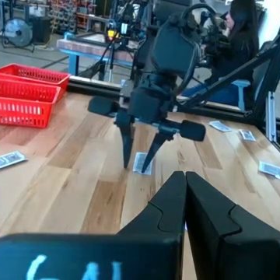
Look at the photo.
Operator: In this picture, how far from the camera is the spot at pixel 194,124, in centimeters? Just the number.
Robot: 38.6
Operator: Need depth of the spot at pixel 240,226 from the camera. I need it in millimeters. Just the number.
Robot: 59
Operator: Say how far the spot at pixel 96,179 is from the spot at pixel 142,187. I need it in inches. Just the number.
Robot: 2.8
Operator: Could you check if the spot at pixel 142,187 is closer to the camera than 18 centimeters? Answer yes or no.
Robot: No.
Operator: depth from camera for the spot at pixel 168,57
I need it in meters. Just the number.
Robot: 0.320
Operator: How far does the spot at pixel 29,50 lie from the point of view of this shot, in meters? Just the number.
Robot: 4.089
